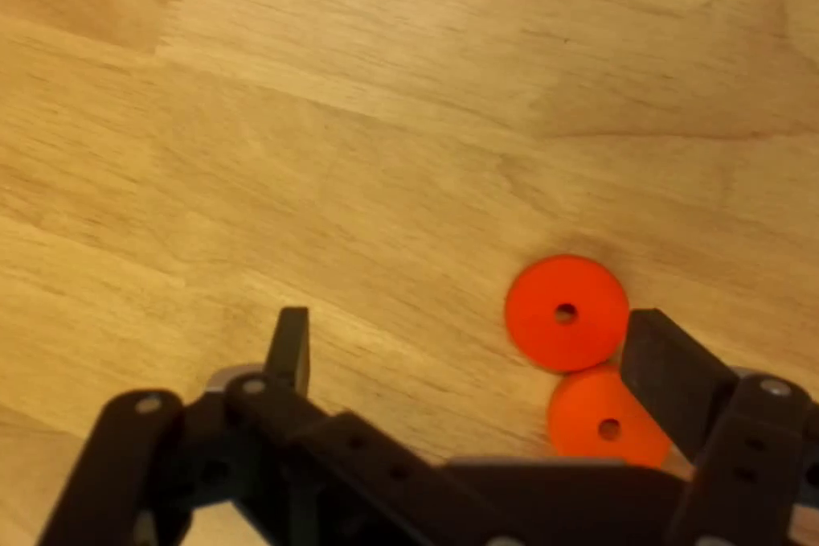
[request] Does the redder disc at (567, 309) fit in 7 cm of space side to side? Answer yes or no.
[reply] Yes.
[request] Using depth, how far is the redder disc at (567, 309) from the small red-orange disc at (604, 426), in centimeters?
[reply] Somewhere around 3.8 cm.
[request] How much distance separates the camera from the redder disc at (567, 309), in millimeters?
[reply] That's 190 mm.
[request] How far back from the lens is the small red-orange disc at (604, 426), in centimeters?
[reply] The small red-orange disc at (604, 426) sits about 18.7 cm away.
